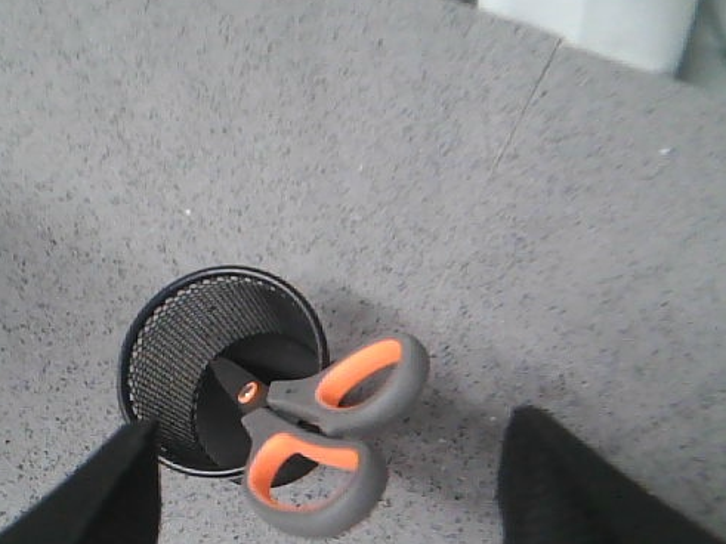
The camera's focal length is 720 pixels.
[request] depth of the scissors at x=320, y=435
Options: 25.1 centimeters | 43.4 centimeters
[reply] 25.1 centimeters
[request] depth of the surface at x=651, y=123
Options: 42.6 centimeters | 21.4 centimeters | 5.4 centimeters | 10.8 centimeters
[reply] 42.6 centimeters
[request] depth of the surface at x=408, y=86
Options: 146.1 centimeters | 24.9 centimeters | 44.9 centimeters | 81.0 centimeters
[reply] 44.9 centimeters
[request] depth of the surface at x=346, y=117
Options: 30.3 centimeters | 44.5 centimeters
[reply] 44.5 centimeters
